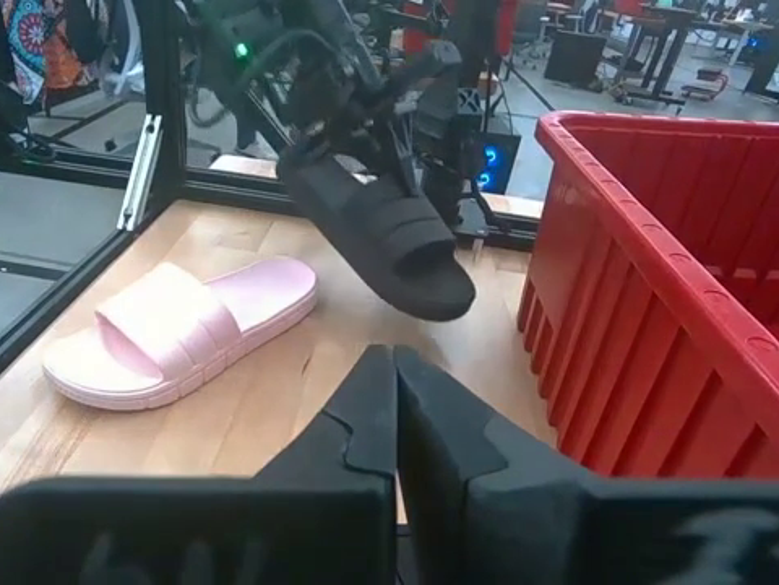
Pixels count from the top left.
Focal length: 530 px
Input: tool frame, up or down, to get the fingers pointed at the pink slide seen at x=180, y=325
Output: down
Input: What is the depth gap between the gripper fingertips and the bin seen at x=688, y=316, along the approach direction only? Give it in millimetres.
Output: 106 mm
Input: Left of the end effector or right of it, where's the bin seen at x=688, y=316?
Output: right
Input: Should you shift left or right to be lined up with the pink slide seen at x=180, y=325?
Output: left
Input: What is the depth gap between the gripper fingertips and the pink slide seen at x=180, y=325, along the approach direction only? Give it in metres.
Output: 0.281 m
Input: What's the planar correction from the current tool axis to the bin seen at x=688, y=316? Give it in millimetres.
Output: 135 mm to the right / 31 mm down
